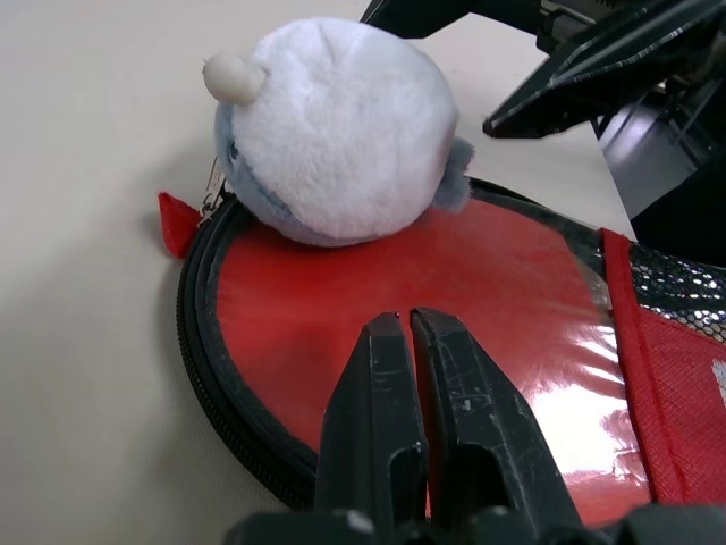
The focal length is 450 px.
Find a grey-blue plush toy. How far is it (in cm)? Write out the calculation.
Pixel: (338, 147)
Edges: (223, 169), (449, 90)
Size in pixels = √((449 - 223)² + (169 - 90)²) = 239 px
Real size ≈ 7.6 cm
Distance from the camera = focal length · real size / size in pixels = 450 · 7.6 / 239 = 14.3 cm
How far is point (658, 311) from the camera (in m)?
0.174
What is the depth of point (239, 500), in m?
0.110
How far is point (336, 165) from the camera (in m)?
0.133
